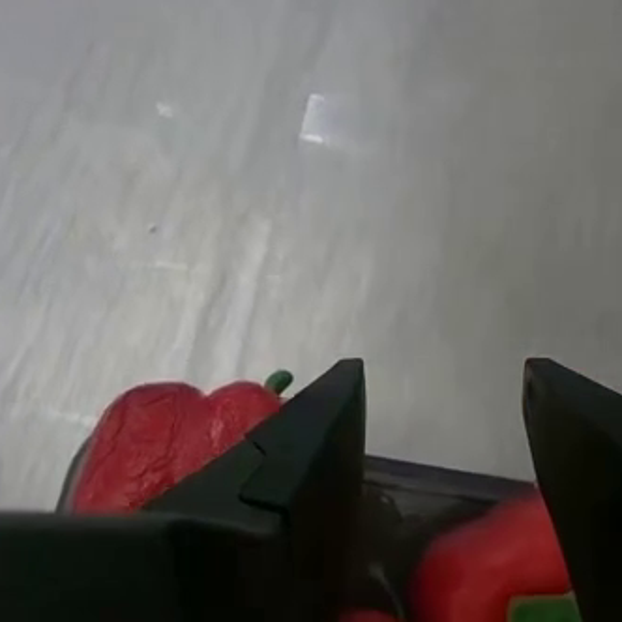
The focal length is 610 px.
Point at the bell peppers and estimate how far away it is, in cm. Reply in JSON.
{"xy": [169, 439], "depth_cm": 14.6}
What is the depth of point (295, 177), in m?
0.297
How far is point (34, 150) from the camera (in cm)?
28.6
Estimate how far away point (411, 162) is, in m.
0.307
